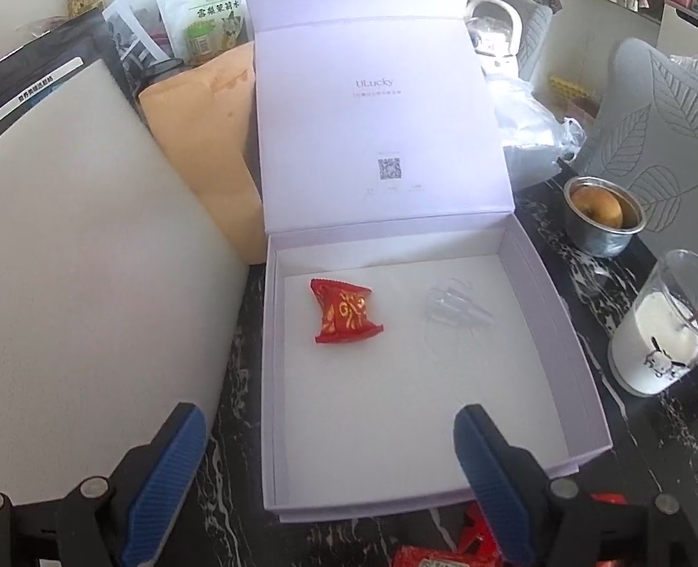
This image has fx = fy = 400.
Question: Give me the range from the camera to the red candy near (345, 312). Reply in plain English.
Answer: Measured from the camera, the red candy near (345, 312) is 309 millimeters away.

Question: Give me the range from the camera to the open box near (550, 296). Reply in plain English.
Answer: Measured from the camera, the open box near (550, 296) is 284 millimeters away.

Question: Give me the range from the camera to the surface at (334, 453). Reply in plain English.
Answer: Measured from the camera, the surface at (334, 453) is 264 millimeters away.

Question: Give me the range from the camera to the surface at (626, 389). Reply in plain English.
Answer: Measured from the camera, the surface at (626, 389) is 271 millimeters away.

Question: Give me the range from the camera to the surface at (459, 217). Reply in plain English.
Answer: Measured from the camera, the surface at (459, 217) is 338 millimeters away.

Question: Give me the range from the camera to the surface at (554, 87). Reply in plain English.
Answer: Measured from the camera, the surface at (554, 87) is 1951 millimeters away.

